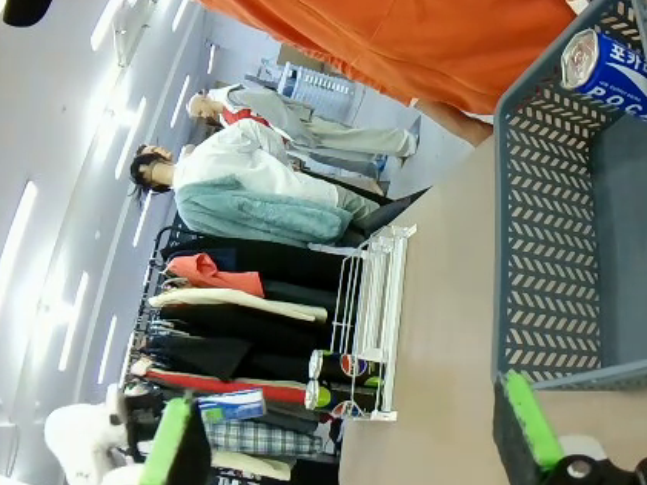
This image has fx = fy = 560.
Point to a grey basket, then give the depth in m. (546,214), 0.475 m
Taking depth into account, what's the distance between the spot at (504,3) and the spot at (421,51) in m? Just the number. 0.114
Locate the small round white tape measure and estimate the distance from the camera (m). not found
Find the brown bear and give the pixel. not in view
